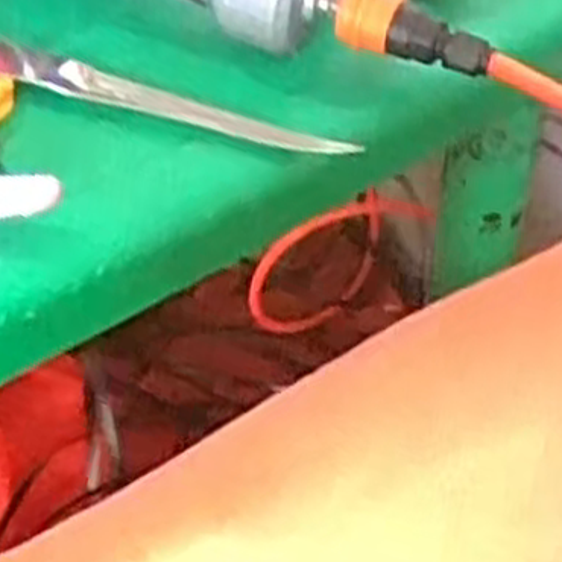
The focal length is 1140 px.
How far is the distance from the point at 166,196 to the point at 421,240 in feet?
1.848

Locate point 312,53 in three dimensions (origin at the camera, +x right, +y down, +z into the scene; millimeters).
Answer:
(14, -97, 494)

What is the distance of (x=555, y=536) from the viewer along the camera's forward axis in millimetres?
256

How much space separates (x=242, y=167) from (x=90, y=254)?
0.231 ft

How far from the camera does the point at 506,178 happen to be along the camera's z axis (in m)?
0.709

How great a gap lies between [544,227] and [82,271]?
480 millimetres

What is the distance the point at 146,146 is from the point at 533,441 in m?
0.254

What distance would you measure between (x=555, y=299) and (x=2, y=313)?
212 millimetres

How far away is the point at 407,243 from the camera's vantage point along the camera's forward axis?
99.1 centimetres

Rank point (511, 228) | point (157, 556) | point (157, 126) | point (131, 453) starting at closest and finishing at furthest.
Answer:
1. point (157, 556)
2. point (157, 126)
3. point (511, 228)
4. point (131, 453)

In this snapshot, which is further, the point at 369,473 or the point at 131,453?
the point at 131,453

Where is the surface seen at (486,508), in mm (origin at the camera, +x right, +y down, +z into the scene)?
(46, 51, 250)

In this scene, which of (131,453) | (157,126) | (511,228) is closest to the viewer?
(157,126)

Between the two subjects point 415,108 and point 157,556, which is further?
point 415,108

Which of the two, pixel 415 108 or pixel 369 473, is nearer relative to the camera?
pixel 369 473

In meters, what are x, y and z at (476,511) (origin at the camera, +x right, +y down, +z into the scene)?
(0.043, 0.051, 0.250)

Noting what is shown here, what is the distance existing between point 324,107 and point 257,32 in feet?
0.135

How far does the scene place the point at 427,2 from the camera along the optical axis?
0.541 meters

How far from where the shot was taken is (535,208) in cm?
81.2

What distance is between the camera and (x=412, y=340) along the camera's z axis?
0.878ft

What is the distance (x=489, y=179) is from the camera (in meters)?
0.712

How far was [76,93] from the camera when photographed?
47.6 cm

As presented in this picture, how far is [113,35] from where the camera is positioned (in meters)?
0.515
